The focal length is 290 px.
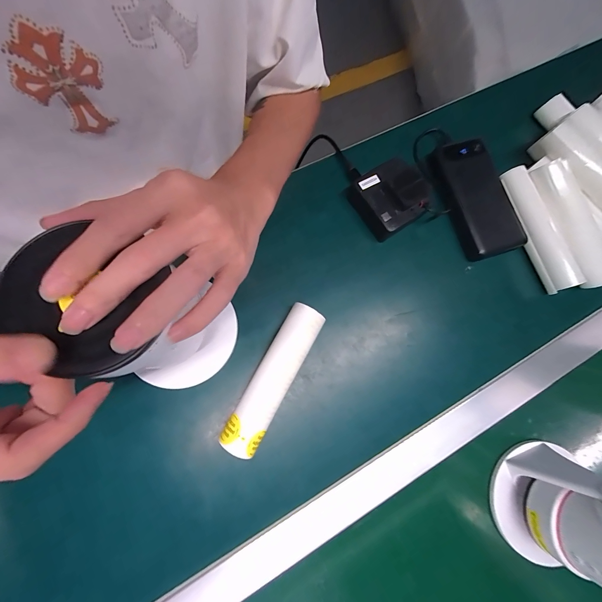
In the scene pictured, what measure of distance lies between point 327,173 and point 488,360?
29.9 cm

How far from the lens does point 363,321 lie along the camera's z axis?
33.7cm

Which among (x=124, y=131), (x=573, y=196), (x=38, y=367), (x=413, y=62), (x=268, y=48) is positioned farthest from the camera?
(x=413, y=62)

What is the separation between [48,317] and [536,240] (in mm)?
462

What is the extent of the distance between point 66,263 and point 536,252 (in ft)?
1.481

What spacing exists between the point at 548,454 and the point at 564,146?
1.101ft

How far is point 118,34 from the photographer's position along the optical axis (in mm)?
171

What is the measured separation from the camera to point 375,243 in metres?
0.358

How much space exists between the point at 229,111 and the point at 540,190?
0.366 m

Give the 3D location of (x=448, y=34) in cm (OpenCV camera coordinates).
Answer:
(50.0, -90.4, 97.2)

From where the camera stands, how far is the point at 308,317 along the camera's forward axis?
300 mm

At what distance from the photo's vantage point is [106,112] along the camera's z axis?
20.3 cm

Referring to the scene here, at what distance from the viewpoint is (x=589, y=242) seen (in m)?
0.326

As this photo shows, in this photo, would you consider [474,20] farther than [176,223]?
Yes

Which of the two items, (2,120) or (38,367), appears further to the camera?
(2,120)

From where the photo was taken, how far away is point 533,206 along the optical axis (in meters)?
0.343

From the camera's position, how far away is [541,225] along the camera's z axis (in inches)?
13.30

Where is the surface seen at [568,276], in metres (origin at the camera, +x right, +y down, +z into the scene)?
(0.288, -0.026, 0.308)

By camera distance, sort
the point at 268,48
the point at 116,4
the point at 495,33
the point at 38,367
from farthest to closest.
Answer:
the point at 495,33
the point at 268,48
the point at 116,4
the point at 38,367

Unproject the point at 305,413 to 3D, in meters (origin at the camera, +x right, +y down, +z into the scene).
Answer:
(0.005, 0.124, 0.314)

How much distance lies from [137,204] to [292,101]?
22.1 centimetres

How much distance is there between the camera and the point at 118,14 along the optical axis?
16.4cm
